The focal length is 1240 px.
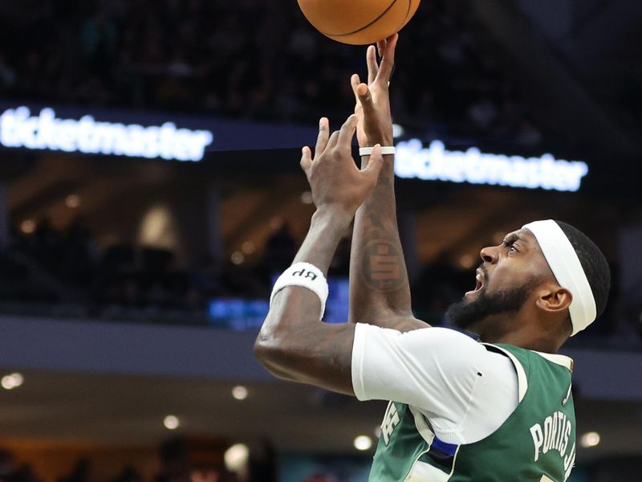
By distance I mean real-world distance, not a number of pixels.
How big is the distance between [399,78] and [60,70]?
5296mm

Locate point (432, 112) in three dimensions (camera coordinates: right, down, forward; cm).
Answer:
(166, -191, 1842)

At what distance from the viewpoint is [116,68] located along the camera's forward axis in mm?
15992

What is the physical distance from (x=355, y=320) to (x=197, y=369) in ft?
38.2

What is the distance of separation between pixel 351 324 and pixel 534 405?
44 centimetres

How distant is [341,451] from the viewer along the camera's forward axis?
2178 centimetres

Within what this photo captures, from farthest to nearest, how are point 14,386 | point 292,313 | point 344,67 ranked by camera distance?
point 344,67 > point 14,386 > point 292,313

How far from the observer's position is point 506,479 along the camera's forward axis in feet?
8.56

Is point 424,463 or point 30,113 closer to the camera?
point 424,463

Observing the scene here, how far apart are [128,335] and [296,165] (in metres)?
4.67

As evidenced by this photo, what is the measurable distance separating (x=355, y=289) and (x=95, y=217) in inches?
675

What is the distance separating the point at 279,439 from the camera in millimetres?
20484

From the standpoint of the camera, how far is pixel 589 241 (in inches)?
115

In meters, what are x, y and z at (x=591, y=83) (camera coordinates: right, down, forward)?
(4.46, -2.59, 20.45)

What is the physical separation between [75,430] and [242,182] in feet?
15.4

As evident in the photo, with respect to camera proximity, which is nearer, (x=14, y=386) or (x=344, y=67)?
(x=14, y=386)

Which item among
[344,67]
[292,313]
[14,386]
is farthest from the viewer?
[344,67]

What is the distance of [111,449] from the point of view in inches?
842

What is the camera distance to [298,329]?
2.50 meters

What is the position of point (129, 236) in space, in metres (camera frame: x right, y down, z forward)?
(-3.09, -0.07, 20.03)

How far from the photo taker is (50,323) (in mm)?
13750

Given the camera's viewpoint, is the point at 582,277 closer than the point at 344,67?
Yes

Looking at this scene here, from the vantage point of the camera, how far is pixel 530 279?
287 centimetres
